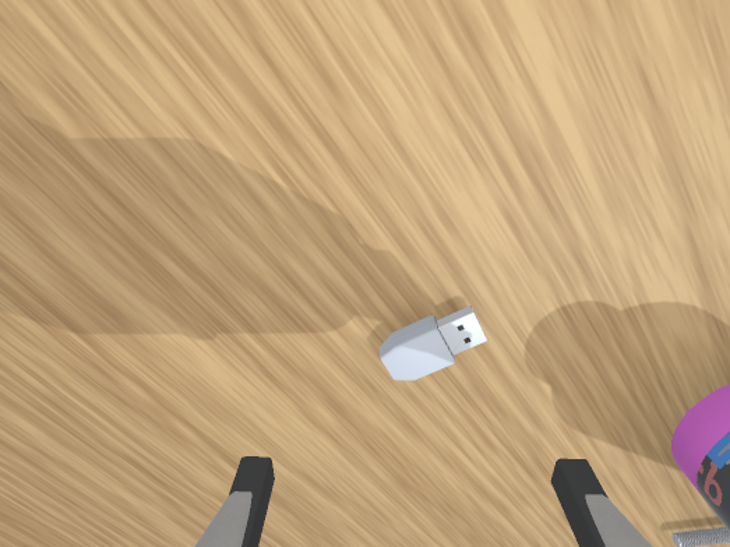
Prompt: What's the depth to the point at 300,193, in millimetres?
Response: 125

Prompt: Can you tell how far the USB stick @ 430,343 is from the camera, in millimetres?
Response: 133

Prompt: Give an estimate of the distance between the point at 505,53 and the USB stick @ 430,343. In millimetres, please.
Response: 81

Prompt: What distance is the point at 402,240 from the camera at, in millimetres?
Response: 130

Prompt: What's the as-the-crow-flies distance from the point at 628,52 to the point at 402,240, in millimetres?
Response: 73

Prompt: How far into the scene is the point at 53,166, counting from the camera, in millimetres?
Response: 122

